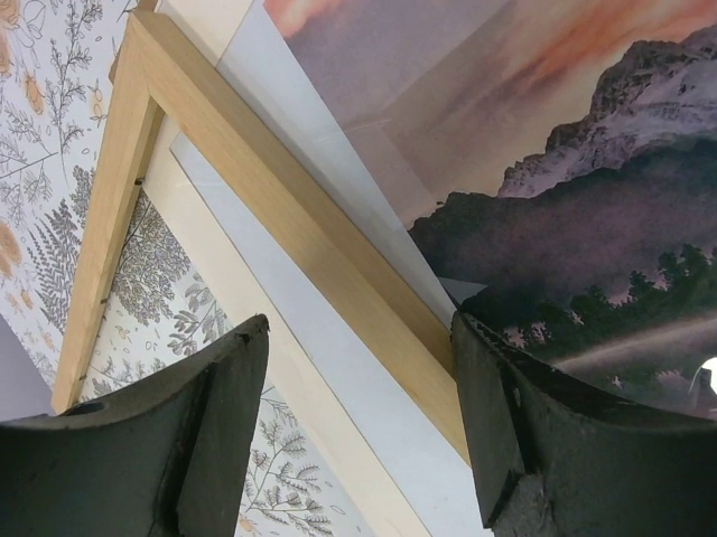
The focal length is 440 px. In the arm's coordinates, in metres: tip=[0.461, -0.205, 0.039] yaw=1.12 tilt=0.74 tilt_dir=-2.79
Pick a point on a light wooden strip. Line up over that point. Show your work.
Light wooden strip: pixel (370, 295)
Spot straight below the gripper: (372, 317)
Offset right in the image ≈ -0.001 m
Offset up in the image ≈ 0.009 m
Image right, in the arm's axes = (cos(yaw), sin(yaw)) = (cos(1.12), sin(1.12)) = (0.436, 0.900)
Image up, in the arm's axes = (-sin(yaw), cos(yaw)) = (-0.900, 0.436)
Move = offset right × image right + offset up × image up = -0.001 × (0.436, 0.900) + 0.009 × (-0.900, 0.436) = (-0.009, 0.003) m
Goal = tip + move = (0.461, -0.205) + (-0.009, 0.003) = (0.452, -0.202) m
Length of the move = √((-0.009)² + 0.003²) = 0.009 m
Lined up already (within 0.02 m)? 0.009 < 0.02, so yes
